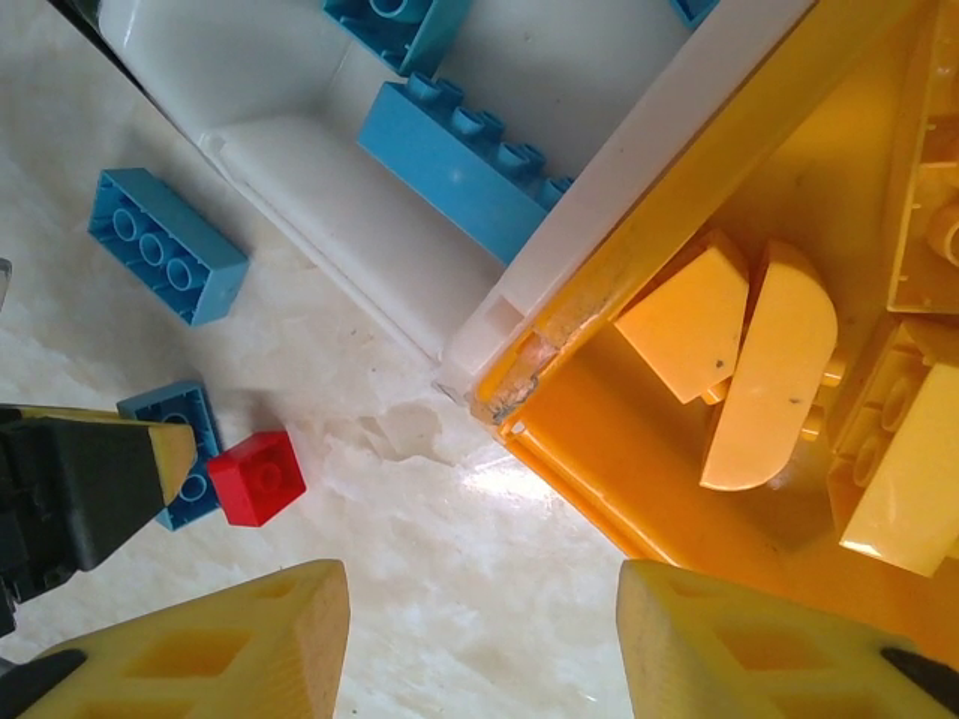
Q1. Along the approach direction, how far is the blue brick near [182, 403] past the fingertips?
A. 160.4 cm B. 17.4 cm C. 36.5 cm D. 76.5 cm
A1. B

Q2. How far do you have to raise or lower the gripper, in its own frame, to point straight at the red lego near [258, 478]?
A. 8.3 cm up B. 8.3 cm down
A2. B

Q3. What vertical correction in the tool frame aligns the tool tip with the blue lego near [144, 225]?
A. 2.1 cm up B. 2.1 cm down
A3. A

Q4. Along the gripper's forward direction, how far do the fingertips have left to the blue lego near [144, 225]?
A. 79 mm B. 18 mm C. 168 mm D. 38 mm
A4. C

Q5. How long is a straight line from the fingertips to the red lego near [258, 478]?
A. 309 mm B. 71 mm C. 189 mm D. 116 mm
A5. C

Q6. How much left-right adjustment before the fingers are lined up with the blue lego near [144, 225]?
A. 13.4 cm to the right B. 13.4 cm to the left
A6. B

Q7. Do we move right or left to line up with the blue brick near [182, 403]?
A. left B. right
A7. A

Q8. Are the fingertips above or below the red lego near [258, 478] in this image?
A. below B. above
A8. A

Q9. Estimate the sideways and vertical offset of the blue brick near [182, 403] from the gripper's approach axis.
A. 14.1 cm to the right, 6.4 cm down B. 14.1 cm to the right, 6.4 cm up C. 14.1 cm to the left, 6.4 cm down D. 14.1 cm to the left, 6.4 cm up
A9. C

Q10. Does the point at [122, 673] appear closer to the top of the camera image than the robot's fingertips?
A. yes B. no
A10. B

